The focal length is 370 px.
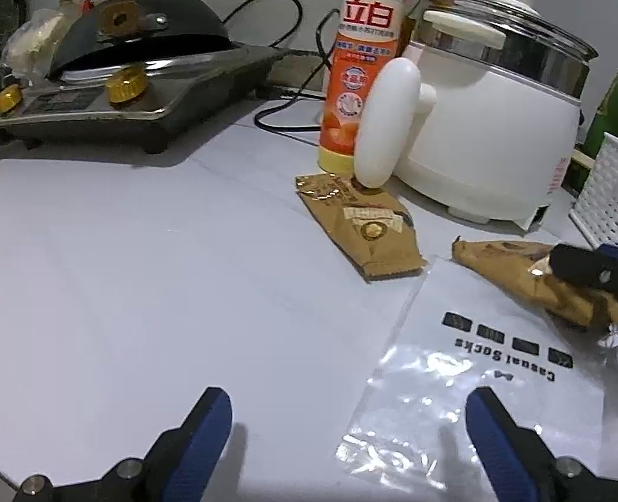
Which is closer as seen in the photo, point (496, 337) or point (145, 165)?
point (496, 337)

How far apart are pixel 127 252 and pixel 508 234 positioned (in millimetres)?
307

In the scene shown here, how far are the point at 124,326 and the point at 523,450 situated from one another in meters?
0.188

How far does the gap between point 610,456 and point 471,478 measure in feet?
0.309

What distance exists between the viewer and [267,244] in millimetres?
244

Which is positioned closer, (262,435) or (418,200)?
(262,435)

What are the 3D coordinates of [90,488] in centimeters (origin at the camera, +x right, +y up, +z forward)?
(-5.5, -5.5, 6.4)

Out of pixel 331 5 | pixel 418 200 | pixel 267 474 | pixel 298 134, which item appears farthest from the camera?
pixel 331 5

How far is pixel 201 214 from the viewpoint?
0.269 meters

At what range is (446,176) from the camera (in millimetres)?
270

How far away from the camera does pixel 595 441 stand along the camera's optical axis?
0.103 m

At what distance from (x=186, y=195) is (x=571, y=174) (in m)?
0.498

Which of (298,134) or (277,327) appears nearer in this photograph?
(277,327)

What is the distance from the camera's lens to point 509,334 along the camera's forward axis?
0.155 m

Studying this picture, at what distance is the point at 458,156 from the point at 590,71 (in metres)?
0.524

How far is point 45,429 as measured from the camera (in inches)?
4.84

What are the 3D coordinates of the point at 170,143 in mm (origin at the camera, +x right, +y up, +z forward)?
(-156, 123, 379)

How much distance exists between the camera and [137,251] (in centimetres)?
22.8

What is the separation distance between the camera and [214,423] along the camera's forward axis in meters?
0.099

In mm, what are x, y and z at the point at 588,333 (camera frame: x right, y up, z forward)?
(153, -41, 155)

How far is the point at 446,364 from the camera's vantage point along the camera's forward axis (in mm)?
149

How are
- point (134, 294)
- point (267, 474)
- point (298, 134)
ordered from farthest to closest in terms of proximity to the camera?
point (298, 134) > point (134, 294) > point (267, 474)

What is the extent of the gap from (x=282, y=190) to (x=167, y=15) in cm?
34.2
